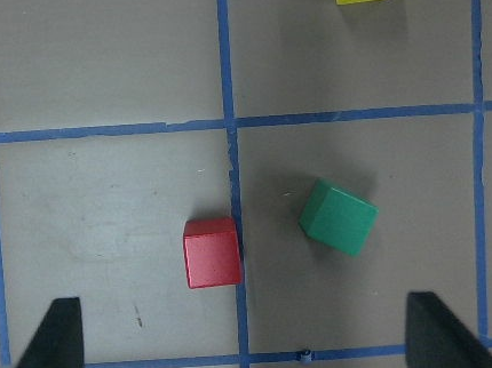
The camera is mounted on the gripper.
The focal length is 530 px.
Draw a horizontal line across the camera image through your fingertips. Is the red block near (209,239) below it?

No.

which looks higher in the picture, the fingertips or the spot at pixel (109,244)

The spot at pixel (109,244) is higher in the picture.

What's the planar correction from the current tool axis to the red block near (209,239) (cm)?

Shift 0.5 centimetres left and 8.7 centimetres down.

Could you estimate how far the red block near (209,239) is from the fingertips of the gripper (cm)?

Estimated at 31.6 centimetres.

